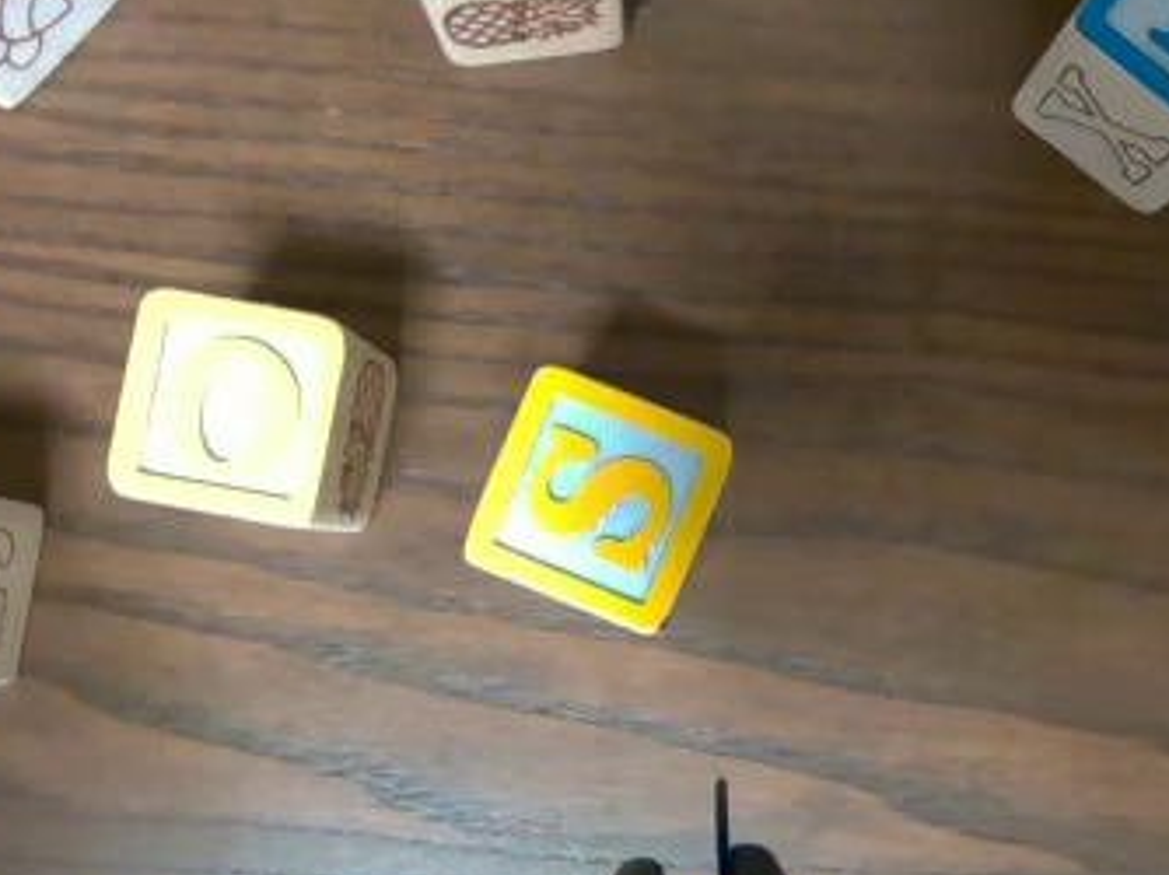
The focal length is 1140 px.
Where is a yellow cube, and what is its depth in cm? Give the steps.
Pixel: (614, 470)
Endpoints: (558, 600), (640, 399)
Size in pixels = √((640 - 558)² + (600 - 399)²) = 217 px
Physical size ≈ 3.0 cm
Depth = focal length × physical size / size in pixels = 1140 × 3.0 / 217 = 15.8 cm
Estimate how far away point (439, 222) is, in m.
0.19
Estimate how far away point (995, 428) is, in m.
0.19
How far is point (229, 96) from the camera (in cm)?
18.9
